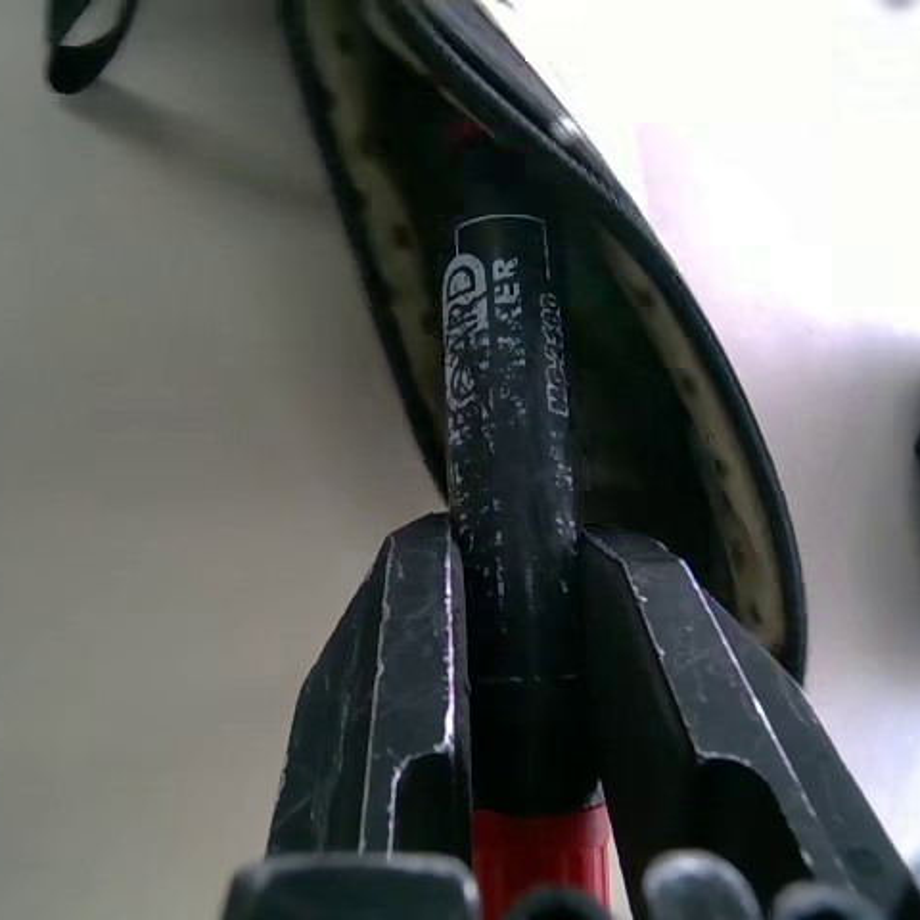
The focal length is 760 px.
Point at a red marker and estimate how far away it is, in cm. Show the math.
Location: (503, 384)
Edge pixels: (453, 523), (575, 515)
Size in the image = √((575 − 453)² + (523 − 515)²) = 122 px
True size ≈ 1.5 cm
Depth = focal length × true size / size in the image = 760 × 1.5 / 122 = 9.3 cm
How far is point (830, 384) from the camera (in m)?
0.30
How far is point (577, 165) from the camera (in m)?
0.10
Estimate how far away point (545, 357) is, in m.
0.10
